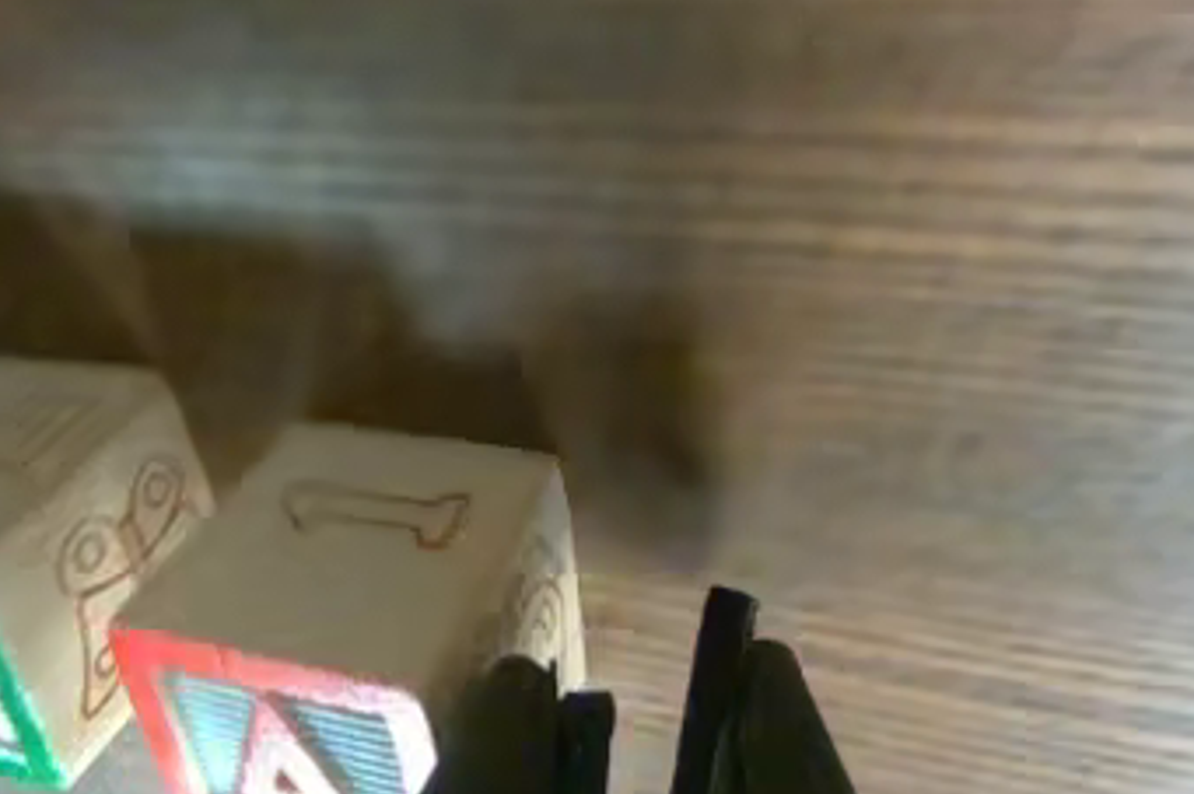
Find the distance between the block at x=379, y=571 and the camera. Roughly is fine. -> It's about 10 cm away.
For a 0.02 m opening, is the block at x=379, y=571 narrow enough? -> No.
